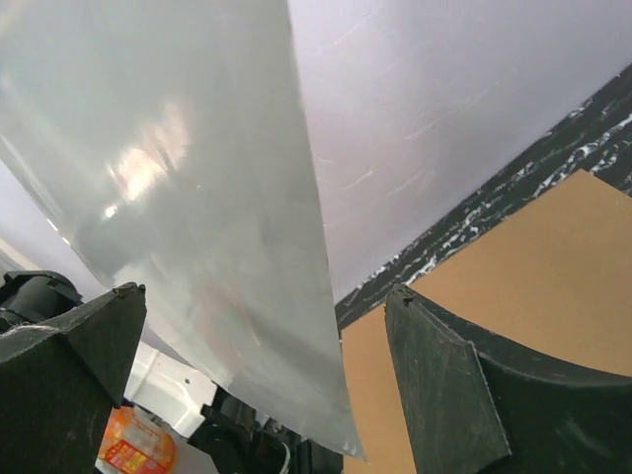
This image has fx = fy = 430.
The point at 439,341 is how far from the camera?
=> 10.0 cm
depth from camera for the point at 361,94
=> 68.3 cm
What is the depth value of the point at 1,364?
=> 7.1 cm
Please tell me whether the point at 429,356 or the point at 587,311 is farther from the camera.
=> the point at 587,311
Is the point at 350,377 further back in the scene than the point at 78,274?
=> no
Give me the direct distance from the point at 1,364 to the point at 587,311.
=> 46.4 cm
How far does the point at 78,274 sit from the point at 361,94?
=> 59.0 cm
